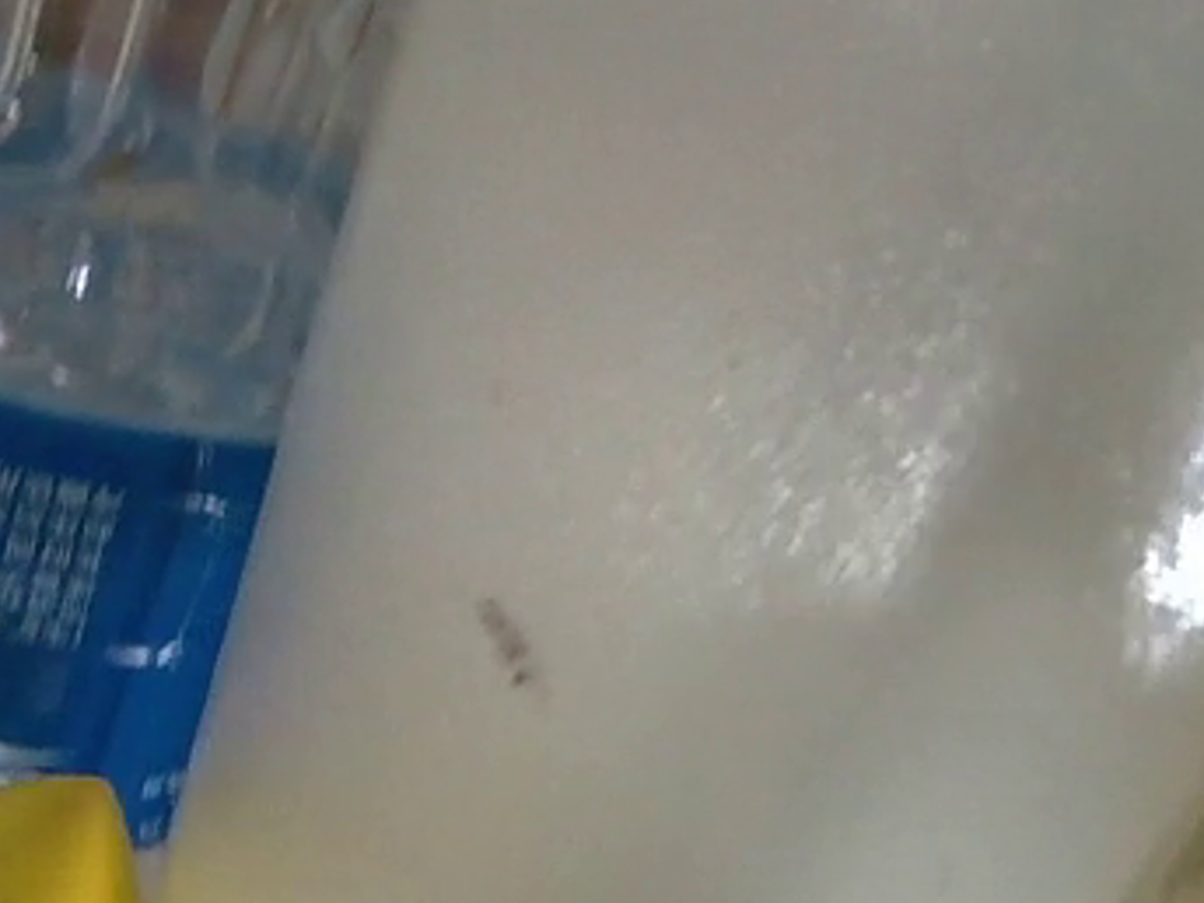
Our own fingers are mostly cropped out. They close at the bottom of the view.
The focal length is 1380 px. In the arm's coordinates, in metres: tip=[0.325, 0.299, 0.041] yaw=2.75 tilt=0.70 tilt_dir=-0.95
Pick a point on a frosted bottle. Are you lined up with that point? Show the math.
Frosted bottle: pixel (873, 460)
Where the gripper would land if lowered vertically: (859, 809)
Gap right in the image ≈ 0.001 m
Gap up in the image ≈ 0.026 m
Image right, in the arm's axes = (cos(yaw), sin(yaw)) = (cos(2.75), sin(2.75)) = (-0.924, 0.382)
Image up, in the arm's axes = (-sin(yaw), cos(yaw)) = (-0.382, -0.924)
Move = gap right × image right + gap up × image up = 0.001 × (-0.924, 0.382) + 0.026 × (-0.382, -0.924) = (-0.011, -0.024) m
Target = tip + move = (0.325, 0.299) + (-0.011, -0.024) = (0.314, 0.275) m
Distance to move = √((-0.011)² + (-0.024)²) = 0.026 m
Lined up (within 0.02 m)? 0.026 ≥ 0.02, so no
